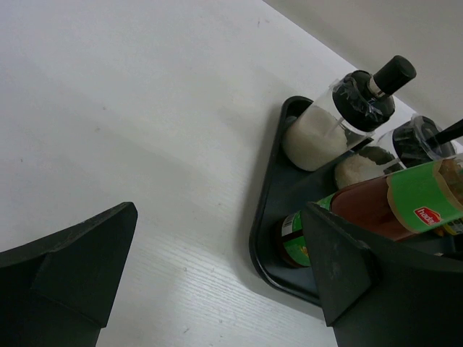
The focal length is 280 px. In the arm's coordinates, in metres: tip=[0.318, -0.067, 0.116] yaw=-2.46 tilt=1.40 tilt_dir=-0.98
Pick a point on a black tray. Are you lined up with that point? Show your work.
Black tray: pixel (288, 187)
Spot straight below the gripper: (164, 252)
Gap right in the picture ≈ 0.131 m
Gap up in the picture ≈ 0.085 m
Picture right, in the arm's axes = (cos(yaw), sin(yaw)) = (cos(-2.46), sin(-2.46)) = (-0.777, -0.630)
Picture up, in the arm's axes = (-sin(yaw), cos(yaw)) = (0.630, -0.777)
Move = gap right · picture right + gap up · picture up = 0.131 · (-0.777, -0.630) + 0.085 · (0.630, -0.777) = (-0.048, -0.149) m
Target = tip + move = (0.318, -0.067) + (-0.048, -0.149) = (0.270, -0.216) m
Length of the move = √((-0.048)² + (-0.149)²) = 0.157 m
Lined up (within 0.02 m)? 0.157 ≥ 0.02, so no
